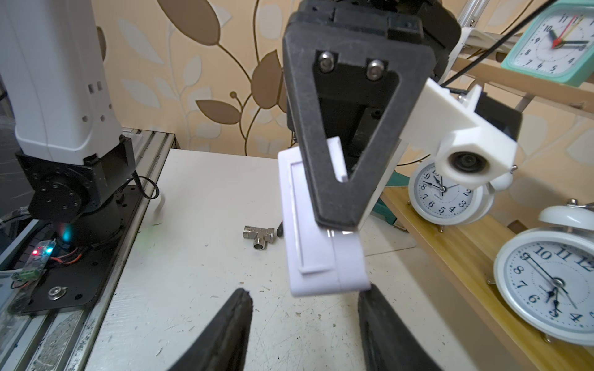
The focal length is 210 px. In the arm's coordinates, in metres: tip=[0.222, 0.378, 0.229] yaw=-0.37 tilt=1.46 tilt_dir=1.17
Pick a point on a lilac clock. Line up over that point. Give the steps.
Lilac clock: at (318, 257)
Where the gripper would land: (303, 300)
Offset right in the picture ≈ -0.003 m
Offset up in the picture ≈ -0.003 m
Picture right, in the arm's axes = (cos(yaw), sin(yaw)) = (cos(-0.37), sin(-0.37)) = (0.932, -0.362)
Picture up, in the arm's axes = (-sin(yaw), cos(yaw)) = (0.362, 0.932)
Move = offset right * picture right + offset up * picture up = -0.003 * (0.932, -0.362) + (-0.003) * (0.362, 0.932) = (-0.004, -0.002) m
Goal = tip + move = (0.222, 0.378) + (-0.004, -0.002) = (0.218, 0.376) m
Distance to move = sqrt((-0.004)^2 + (-0.002)^2) = 0.004 m
Lined up before moving (within 0.02 m)? 0.004 < 0.02, so yes
